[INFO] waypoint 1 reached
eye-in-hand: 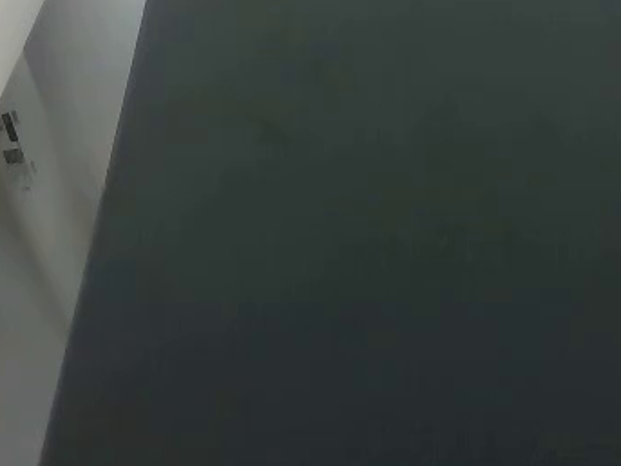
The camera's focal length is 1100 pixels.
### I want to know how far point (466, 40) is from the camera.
About 47.2 cm from the camera.

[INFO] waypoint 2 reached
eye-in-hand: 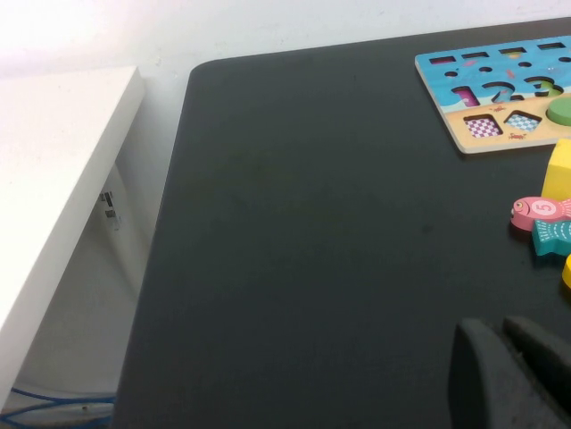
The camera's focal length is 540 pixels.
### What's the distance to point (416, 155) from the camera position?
Maybe 46.8 cm.

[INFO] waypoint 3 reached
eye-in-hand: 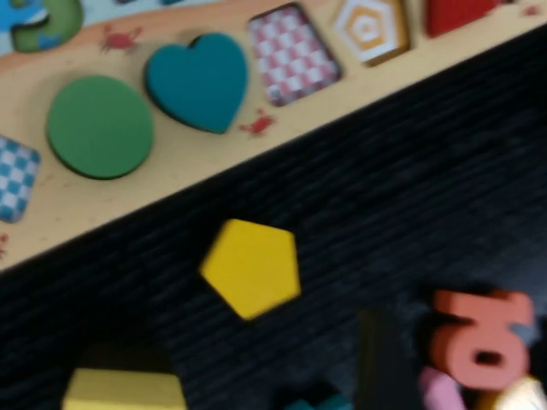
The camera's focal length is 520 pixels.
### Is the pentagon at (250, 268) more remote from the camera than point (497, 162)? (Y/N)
N

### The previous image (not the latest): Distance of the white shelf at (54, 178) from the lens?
Approximately 48.6 cm.

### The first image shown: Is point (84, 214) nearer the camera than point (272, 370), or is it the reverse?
Should be point (272, 370).

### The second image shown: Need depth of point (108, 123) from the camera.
Maybe 56.1 cm.

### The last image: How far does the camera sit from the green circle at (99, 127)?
It's roughly 17.3 cm from the lens.

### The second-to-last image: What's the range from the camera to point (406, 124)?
Close to 50.8 cm.

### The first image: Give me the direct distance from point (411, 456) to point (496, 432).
They're about 2.6 cm apart.

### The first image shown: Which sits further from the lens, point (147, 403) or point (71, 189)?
Point (71, 189) is deeper.

